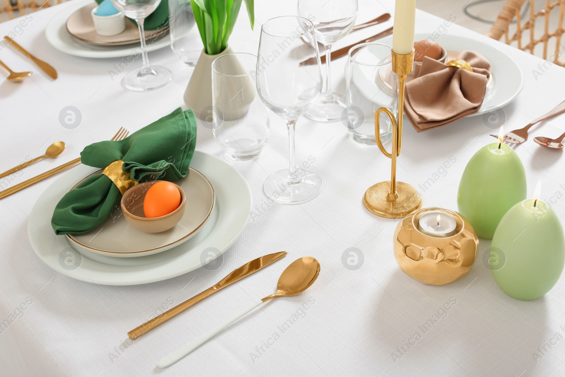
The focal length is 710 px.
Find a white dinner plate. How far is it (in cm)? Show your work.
Location: (151, 264)
Endpoints: (34, 250), (250, 213)
Apparent span = √((250 − 34)² + (250 − 213)²) = 219 px
Real span ≈ 23.7 cm
Distance from the camera = focal length × real span ÷ apparent span = 710 × 23.7 ÷ 219 = 76.8 cm
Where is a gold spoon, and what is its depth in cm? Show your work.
Location: (285, 289)
Endpoints: (159, 367), (319, 263)
Apparent span = √((319 − 159)² + (367 − 263)²) = 191 px
Real span ≈ 19.8 cm
Distance from the camera = focal length × real span ÷ apparent span = 710 × 19.8 ÷ 191 = 73.6 cm
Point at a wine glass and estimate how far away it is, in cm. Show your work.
Location: (290, 95)
Endpoints: (286, 16), (293, 202)
Apparent span = √((293 − 286)² + (202 − 16)²) = 186 px
Real span ≈ 20.2 cm
Distance from the camera = focal length × real span ÷ apparent span = 710 × 20.2 ÷ 186 = 77.1 cm
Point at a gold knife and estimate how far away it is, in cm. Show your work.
Location: (208, 292)
Endpoints: (129, 336), (286, 251)
Apparent span = √((286 − 129)² + (336 − 251)²) = 179 px
Real span ≈ 18.6 cm
Distance from the camera = focal length × real span ÷ apparent span = 710 × 18.6 ÷ 179 = 73.8 cm
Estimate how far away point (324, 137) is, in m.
0.958
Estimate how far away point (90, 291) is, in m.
0.744
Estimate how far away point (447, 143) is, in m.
0.917
